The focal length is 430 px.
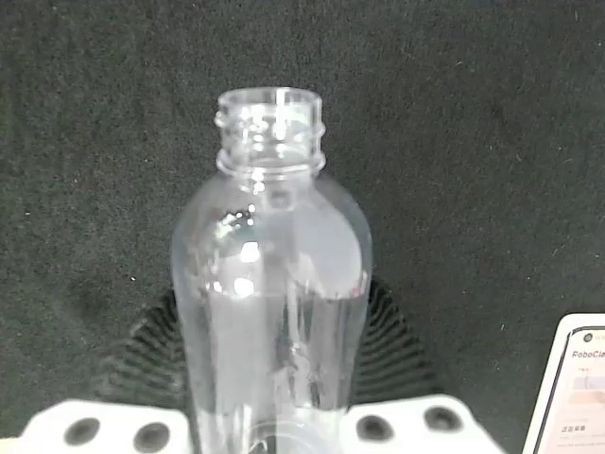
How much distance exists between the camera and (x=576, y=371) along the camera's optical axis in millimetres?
229

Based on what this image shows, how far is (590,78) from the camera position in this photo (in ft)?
0.636

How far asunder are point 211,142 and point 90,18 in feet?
0.207

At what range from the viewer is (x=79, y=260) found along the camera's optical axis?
0.185 meters

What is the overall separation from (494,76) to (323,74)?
76 mm

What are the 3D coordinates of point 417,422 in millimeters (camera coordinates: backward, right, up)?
(-77, 22, -36)

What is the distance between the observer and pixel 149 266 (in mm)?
189

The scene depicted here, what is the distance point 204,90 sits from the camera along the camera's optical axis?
17.5 cm

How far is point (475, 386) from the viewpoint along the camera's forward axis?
8.86 inches

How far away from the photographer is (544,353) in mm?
225

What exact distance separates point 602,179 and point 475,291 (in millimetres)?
81

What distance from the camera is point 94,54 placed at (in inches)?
6.56

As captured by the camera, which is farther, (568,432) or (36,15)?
(568,432)

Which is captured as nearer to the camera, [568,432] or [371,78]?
[371,78]

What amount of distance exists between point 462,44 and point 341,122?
61mm

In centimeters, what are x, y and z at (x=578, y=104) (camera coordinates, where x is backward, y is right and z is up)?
(-19.6, 12.8, 5.4)
